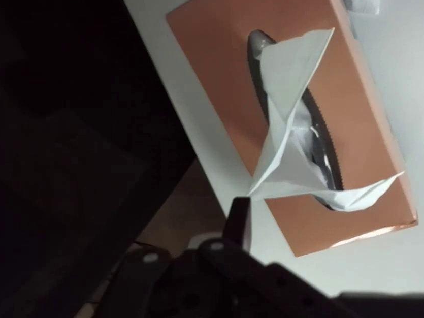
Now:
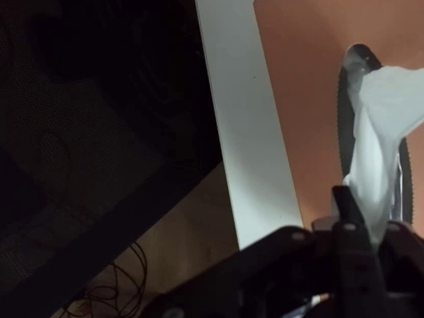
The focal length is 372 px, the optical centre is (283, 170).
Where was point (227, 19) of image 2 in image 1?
[164, 29]
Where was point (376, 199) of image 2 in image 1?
moved
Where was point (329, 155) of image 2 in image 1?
[260, 124]
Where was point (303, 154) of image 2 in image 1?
[241, 129]
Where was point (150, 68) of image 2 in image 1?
[117, 86]
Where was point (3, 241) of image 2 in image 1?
[29, 260]
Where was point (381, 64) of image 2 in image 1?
[275, 41]
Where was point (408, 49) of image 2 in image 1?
[292, 26]
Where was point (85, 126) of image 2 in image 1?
[73, 151]
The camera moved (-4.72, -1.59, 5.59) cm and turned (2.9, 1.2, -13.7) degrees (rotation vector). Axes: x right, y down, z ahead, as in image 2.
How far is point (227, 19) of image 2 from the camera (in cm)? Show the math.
In image 1: (164, 29)
Lens distortion: small
Without the rotation = (164, 29) rotated by (-2.9, -1.2, 13.7) degrees = (192, 25)
Parallax in x = 192 − 227 = -35 px
Pixels from centre = 192 − 283 = -91 px
Depth = (focal length × move right − pixels from centre × move ahead) ÷ parallax = (372 × (-4.72) − (-91) × 5.59) ÷ (-35) = (-1755.84 − (-508.69)) ÷ (-35) = -1247.15 ÷ (-35) = 35.6 cm
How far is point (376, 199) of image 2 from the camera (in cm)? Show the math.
In image 1: it moved, so can't triangulate
Estimated depth ≈ 14.2 cm
